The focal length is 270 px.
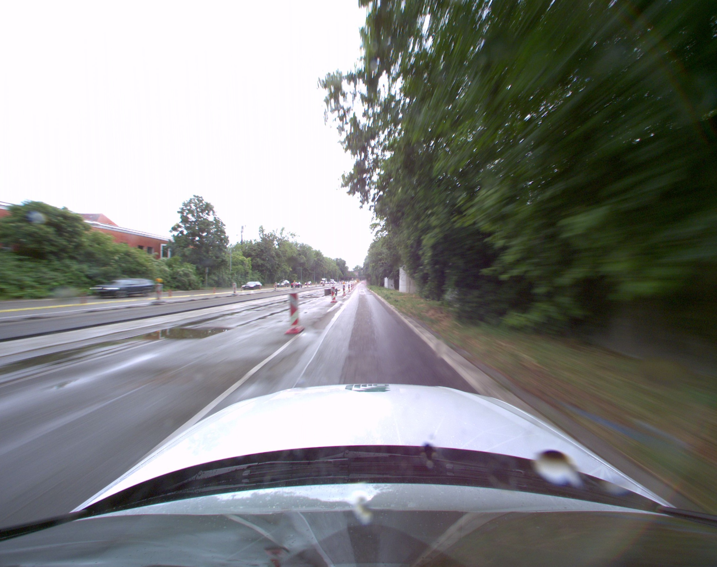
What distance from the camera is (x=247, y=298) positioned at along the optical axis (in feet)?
77.3

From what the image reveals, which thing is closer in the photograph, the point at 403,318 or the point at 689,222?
the point at 689,222

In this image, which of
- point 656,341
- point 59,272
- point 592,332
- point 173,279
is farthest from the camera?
point 173,279

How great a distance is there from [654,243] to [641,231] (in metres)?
0.23

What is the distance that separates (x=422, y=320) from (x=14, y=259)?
3351 cm

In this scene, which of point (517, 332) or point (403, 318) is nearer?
point (517, 332)

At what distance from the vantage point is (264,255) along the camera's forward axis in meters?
62.2

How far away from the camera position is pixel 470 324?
734 centimetres

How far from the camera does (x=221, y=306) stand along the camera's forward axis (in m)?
16.9

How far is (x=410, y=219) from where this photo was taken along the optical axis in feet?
32.4

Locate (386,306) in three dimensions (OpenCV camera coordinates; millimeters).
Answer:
(1425, 1520, 17059)

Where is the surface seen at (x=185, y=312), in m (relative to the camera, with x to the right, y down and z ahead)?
(-9.20, 1.54, 13.86)

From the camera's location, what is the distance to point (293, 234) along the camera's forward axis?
73758mm

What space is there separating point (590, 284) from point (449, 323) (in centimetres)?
333

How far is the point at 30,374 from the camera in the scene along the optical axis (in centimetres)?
449

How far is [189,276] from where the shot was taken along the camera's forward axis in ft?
119

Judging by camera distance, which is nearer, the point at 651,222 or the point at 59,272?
the point at 651,222

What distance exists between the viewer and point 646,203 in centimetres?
381

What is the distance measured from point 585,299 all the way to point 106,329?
13935mm

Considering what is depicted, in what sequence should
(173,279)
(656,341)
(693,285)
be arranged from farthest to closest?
(173,279), (656,341), (693,285)

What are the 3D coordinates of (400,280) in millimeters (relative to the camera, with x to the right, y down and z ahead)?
(5397, -291, 39385)

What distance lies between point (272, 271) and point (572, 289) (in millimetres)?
73008

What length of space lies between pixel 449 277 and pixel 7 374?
9669 mm
